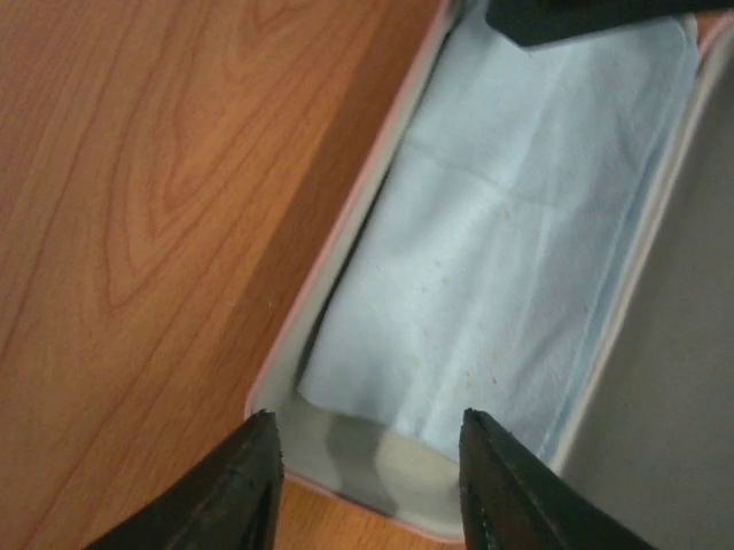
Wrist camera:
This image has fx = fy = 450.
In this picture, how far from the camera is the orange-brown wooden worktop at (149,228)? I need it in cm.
Maybe 13.7 cm.
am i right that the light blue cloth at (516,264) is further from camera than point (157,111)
no
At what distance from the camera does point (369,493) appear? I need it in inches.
Estimated at 4.7 in.
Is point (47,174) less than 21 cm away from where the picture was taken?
yes
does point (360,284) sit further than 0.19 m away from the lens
no
